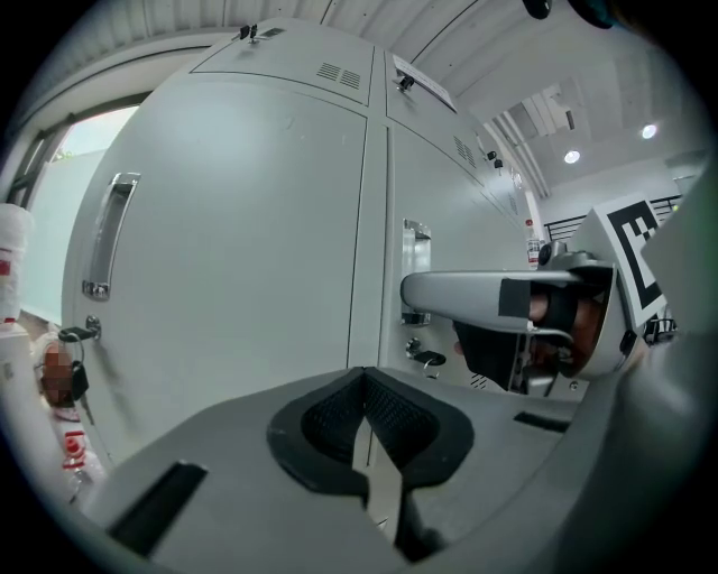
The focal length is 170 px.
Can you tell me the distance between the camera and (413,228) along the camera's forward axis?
0.175 m

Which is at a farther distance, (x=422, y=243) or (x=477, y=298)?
(x=422, y=243)

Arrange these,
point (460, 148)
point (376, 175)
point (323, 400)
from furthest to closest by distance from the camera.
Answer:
point (460, 148)
point (376, 175)
point (323, 400)

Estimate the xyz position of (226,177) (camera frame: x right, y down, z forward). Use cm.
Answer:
(-10.5, -8.4, 9.9)

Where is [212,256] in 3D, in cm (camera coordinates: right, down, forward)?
(-10.2, -2.0, 9.5)

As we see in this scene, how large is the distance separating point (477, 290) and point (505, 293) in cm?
1.5

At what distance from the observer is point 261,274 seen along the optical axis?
110mm

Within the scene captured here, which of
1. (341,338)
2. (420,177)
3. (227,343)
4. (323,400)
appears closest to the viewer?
(323,400)

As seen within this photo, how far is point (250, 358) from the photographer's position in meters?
0.102

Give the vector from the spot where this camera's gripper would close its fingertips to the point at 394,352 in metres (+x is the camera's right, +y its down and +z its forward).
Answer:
(0.024, 0.011, 0.042)

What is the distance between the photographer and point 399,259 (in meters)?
0.163

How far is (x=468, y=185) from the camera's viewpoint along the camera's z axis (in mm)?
254

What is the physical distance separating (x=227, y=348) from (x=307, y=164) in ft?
0.530

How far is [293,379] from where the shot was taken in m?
0.113

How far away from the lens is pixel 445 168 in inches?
8.86

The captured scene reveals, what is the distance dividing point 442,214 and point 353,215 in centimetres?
13.2

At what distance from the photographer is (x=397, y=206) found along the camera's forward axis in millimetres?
168

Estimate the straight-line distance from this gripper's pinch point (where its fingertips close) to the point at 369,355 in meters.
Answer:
0.033

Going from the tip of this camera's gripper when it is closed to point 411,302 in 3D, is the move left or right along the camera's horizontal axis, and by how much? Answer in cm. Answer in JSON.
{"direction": "right", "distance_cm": 2.6}

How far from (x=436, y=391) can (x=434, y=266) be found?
14.6 cm

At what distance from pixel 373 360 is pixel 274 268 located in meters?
0.111

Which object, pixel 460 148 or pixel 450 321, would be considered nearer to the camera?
pixel 450 321

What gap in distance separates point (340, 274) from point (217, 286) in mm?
92

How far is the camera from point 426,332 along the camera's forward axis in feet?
0.565

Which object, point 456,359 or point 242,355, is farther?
point 456,359

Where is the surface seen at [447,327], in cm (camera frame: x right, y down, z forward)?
(10.4, 5.2, 18.8)

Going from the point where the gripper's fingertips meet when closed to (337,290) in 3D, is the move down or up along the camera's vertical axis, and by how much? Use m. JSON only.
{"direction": "up", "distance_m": 0.049}
